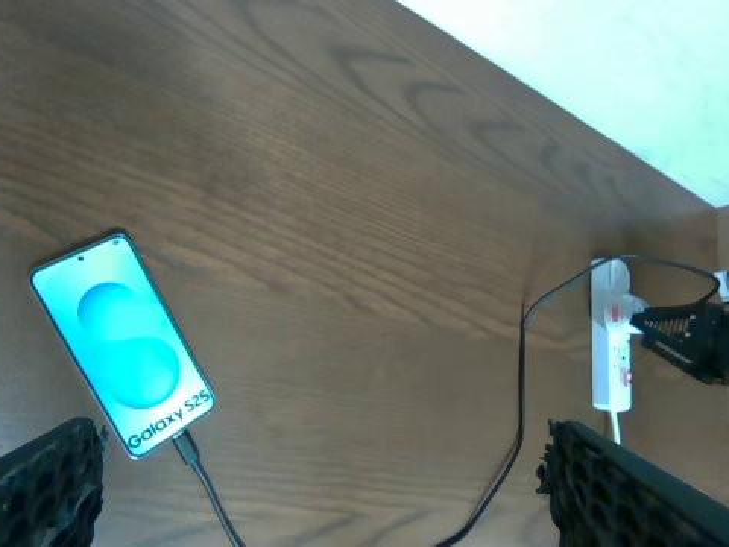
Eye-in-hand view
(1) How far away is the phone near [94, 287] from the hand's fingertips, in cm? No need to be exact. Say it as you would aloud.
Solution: Twenty-nine centimetres.
